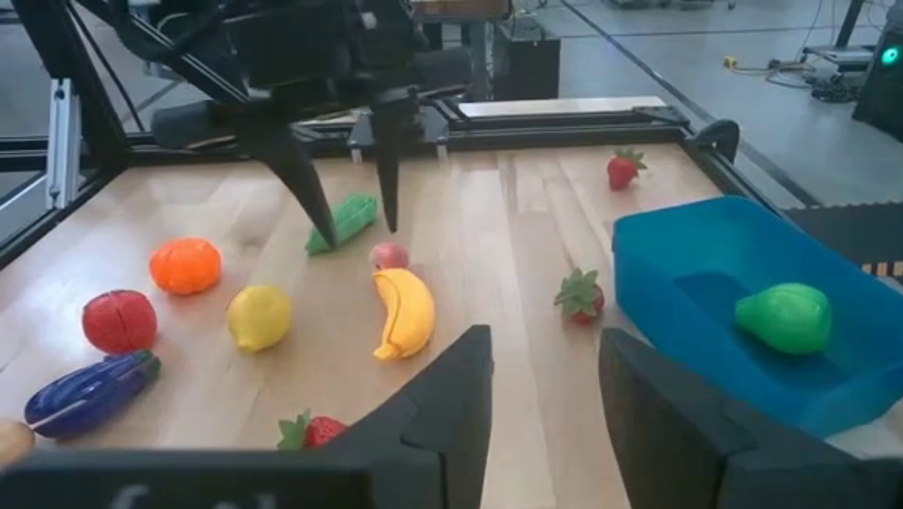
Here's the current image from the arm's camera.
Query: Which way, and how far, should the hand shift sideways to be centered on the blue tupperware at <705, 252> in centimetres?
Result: 16.5 to the right
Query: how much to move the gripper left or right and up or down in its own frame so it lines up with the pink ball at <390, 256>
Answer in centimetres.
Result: 10.2 to the left, then 7.8 down
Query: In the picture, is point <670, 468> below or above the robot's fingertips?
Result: Below
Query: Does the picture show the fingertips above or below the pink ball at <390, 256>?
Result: Below
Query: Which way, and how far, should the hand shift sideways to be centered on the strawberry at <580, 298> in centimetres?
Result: 5.1 to the right
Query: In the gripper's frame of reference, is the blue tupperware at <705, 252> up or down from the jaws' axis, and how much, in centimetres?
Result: 7.4 down
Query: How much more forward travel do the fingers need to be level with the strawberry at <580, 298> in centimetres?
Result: 25.7
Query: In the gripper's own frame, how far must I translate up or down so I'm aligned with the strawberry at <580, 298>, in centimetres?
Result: 9.3 down
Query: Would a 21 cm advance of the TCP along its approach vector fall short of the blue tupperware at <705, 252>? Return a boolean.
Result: True
